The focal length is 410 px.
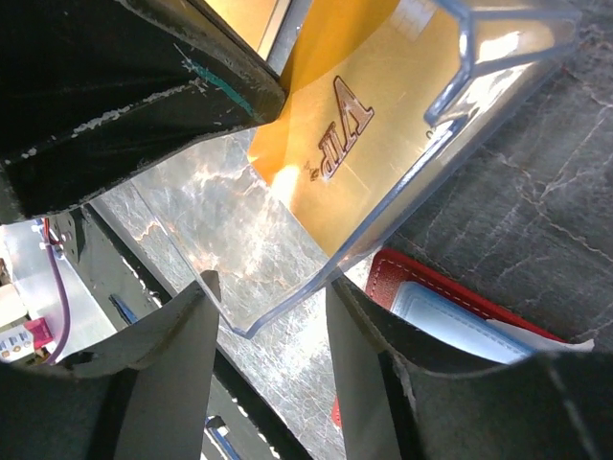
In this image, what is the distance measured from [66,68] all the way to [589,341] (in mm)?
143

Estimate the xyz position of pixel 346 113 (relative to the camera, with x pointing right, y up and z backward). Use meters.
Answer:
(0.011, 0.032, -0.115)

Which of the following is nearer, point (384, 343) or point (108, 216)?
point (384, 343)

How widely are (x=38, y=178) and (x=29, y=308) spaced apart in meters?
0.878

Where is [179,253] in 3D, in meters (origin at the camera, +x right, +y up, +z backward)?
(-0.083, -0.015, -0.263)

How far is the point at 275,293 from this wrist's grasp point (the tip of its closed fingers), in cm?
6.0

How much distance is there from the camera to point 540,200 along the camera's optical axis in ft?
0.367

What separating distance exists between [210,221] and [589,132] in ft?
0.568

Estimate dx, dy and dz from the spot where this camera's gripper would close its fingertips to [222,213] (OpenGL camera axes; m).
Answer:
(-0.032, 0.026, -0.065)

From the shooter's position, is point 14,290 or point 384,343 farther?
point 14,290

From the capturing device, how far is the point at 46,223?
44.3 centimetres

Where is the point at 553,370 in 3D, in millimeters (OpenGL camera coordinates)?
(20, -11, -34)

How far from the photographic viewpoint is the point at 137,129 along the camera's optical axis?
0.345 feet

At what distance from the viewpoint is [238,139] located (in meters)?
0.185

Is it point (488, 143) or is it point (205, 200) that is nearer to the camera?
point (488, 143)

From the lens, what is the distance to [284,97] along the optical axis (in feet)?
0.414

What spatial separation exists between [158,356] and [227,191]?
5.46 inches

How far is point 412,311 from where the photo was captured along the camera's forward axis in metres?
0.136

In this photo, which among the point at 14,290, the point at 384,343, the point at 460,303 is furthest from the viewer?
the point at 14,290

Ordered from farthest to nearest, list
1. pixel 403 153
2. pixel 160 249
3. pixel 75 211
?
pixel 75 211 → pixel 160 249 → pixel 403 153

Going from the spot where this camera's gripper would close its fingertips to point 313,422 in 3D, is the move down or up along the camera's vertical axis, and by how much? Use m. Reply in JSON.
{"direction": "down", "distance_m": 0.086}

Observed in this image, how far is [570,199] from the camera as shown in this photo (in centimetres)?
10.7

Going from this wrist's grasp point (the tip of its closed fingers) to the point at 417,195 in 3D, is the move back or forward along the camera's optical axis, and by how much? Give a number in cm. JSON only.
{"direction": "back", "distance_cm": 2.7}

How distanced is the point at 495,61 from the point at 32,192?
109 millimetres

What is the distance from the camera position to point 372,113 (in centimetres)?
11.0

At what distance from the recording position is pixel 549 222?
0.369 feet
